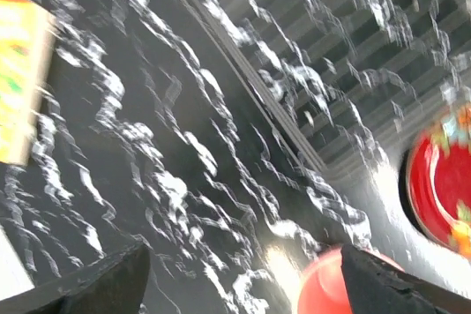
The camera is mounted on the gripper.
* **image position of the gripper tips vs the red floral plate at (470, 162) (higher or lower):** lower
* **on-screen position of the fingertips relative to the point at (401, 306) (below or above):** above
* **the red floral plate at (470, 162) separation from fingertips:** 28.8 cm
